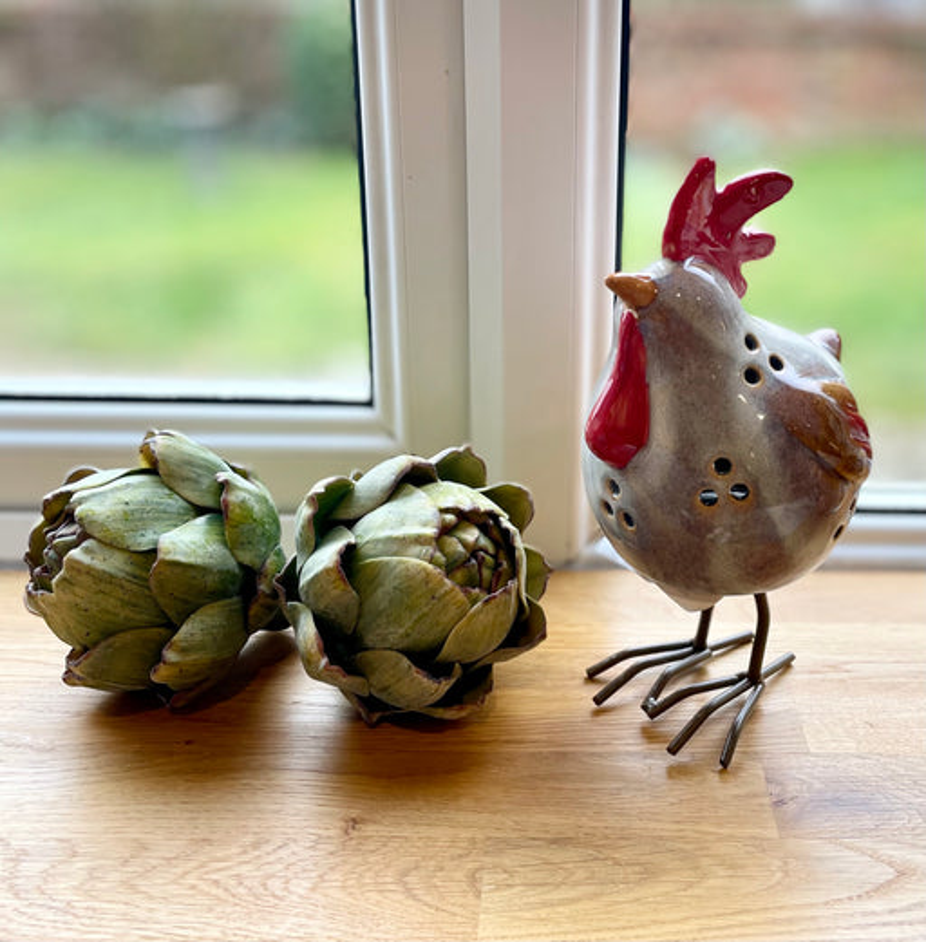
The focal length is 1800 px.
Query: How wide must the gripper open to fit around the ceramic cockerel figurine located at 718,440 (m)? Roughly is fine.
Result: approximately 0.10 metres
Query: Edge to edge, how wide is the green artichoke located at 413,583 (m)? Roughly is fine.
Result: approximately 0.10 metres
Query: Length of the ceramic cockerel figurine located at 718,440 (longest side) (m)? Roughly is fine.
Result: approximately 0.21 metres
